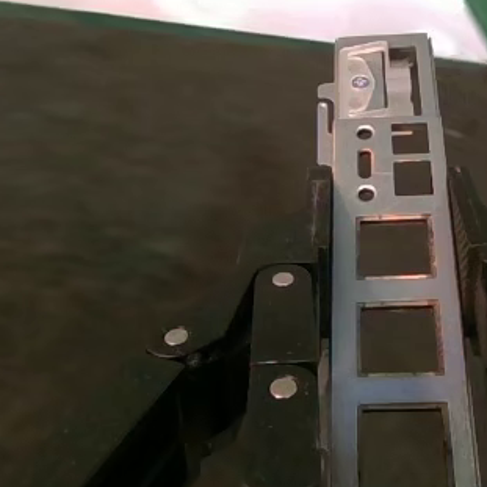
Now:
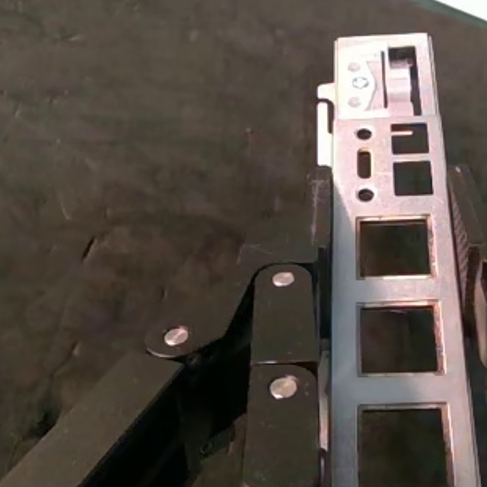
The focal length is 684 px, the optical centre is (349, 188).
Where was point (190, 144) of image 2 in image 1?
[33, 202]
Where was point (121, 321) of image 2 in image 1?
[9, 344]
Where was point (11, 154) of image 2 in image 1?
out of view
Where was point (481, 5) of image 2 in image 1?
[288, 3]
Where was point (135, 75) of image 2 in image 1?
out of view
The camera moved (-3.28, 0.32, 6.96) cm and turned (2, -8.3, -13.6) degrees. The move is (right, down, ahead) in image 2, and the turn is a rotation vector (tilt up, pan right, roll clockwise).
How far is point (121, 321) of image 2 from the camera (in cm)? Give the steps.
In image 1: (9, 344)
Lens distortion: small
Corrected for the turn = (9, 344) rotated by (-2, 8.3, 13.6) degrees = (95, 290)
Parallax in y = 290 - 321 = -31 px
Pixels from centre = 290 - 188 = 102 px
Depth = (focal length * move down - pixels from centre * move ahead) / parallax = (684 * 0.32 - 102 * 6.96) / (-31) = (218.88 - 709.92) / (-31) = -491.04 / (-31) = 15.8 cm
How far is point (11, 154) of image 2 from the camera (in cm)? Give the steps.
In image 1: out of view, so can't triangulate
Depth ≈ 16.4 cm
